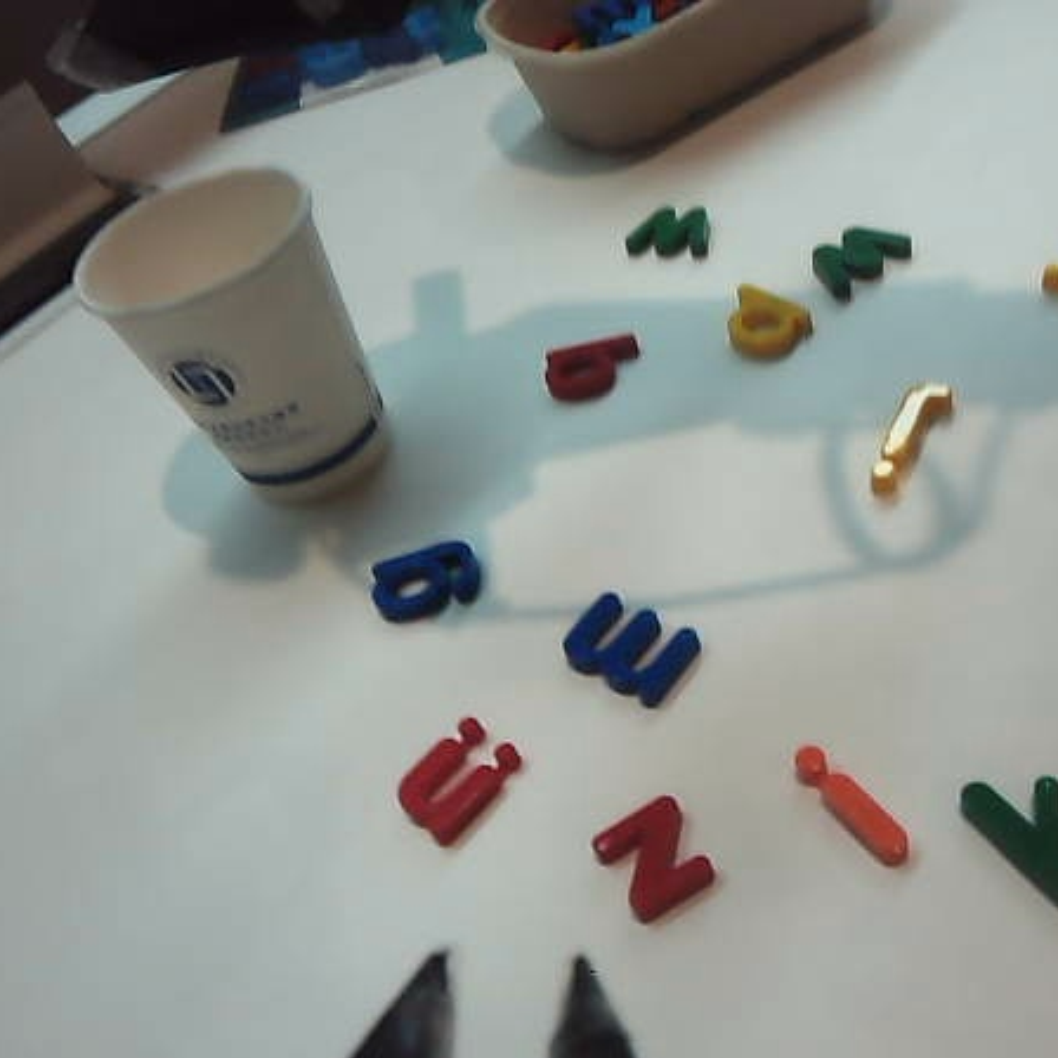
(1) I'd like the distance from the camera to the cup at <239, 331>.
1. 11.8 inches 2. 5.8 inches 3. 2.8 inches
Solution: 1
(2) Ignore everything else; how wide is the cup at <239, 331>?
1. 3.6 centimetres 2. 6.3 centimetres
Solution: 2
